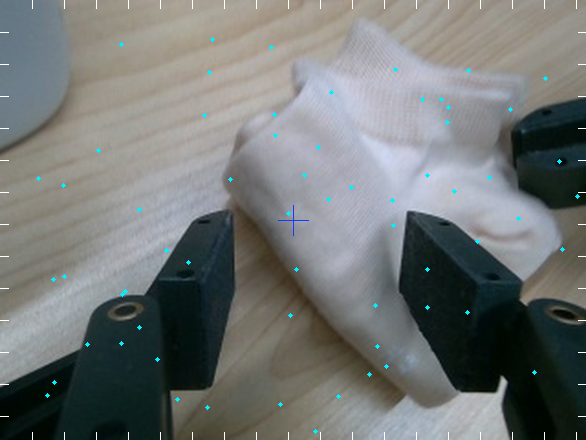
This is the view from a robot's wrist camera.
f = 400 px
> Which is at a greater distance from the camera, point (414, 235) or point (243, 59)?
point (243, 59)
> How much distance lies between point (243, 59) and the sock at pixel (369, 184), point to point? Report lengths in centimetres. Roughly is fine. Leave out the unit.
9
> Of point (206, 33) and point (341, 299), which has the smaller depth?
point (341, 299)
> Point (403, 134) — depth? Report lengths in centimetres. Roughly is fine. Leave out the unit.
10
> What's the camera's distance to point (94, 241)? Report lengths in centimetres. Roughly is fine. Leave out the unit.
11
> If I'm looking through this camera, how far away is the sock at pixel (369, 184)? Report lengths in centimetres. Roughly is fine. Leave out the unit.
10
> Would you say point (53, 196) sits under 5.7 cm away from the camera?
No.
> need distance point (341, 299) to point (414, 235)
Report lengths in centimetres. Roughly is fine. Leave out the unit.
2
